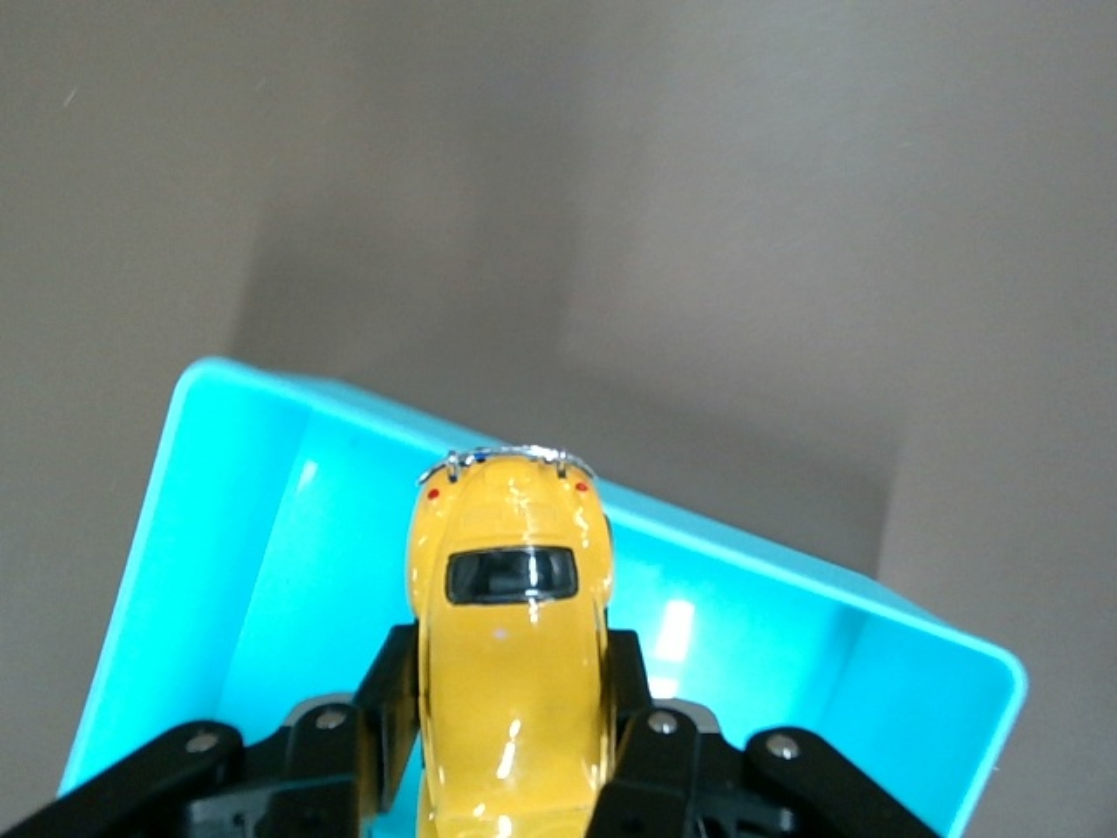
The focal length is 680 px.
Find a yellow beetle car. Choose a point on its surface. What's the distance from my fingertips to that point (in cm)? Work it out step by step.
Where the fingertips would meet: at (518, 667), depth ≈ 16.4 cm
Yellow beetle car: at (510, 550), depth ≈ 14.0 cm
Forward = object depth - fingertip depth = 14.0 - 16.4 = -2.4 cm
Right of the fingertips ≈ 0.0 cm
Down from the fingertips ≈ -3.3 cm
Distance = √(forward² + right² + down²) = √((-2.4)² + 0.0² + (-3.3)²) = 4.1 cm
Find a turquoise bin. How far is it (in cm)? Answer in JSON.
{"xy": [262, 597], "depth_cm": 35.0}
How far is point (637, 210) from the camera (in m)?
0.321
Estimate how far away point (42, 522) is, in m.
0.353
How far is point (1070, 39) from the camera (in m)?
0.304
